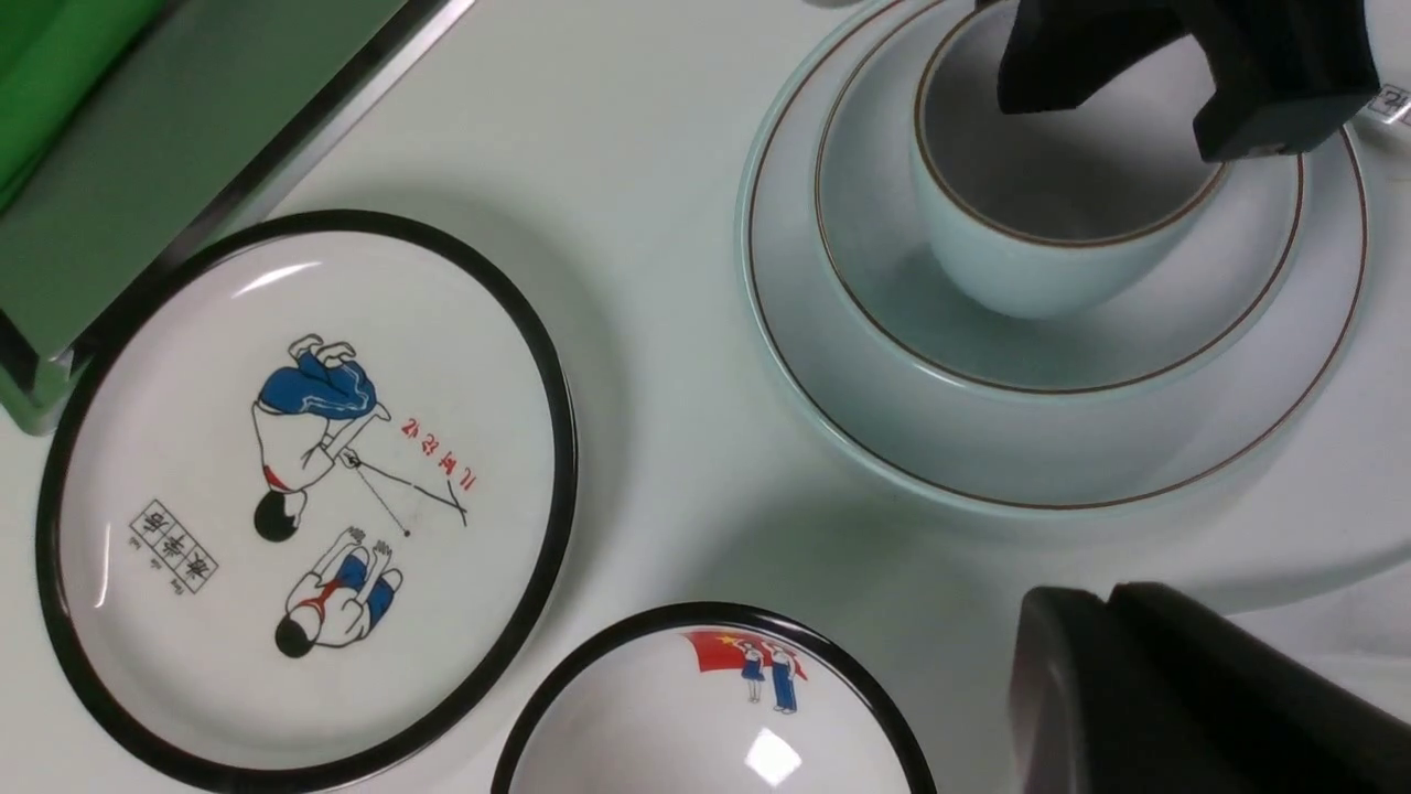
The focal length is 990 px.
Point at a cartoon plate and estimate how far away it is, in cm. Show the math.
Location: (708, 701)
Endpoints: (531, 698), (887, 698)
Size in pixels = 887 - 531 = 356 px
Physical size ~ 9.4 cm
Distance = focal length * physical size / size in pixels = 990 * 9.4 / 356 = 26.1 cm
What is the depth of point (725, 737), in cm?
29.0
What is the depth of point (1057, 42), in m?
0.229
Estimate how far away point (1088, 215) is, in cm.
31.0
